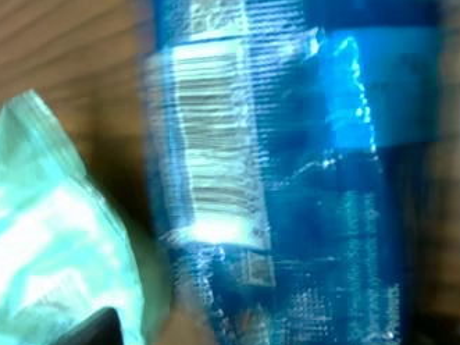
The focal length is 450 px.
**If a vertical line is drawn on the image halfway between the mint-green packet at [46, 258] and the blue packet at [291, 88], is the mint-green packet at [46, 258] to its right or left?**
left

**If the gripper traveled in a straight line from the camera to each object, which trip would be longer, the mint-green packet at [46, 258] or the blue packet at [291, 88]?**
the mint-green packet

**If this photo were printed and then turned round through a half circle, which side would the mint-green packet at [46, 258] be on, right or left?**
right

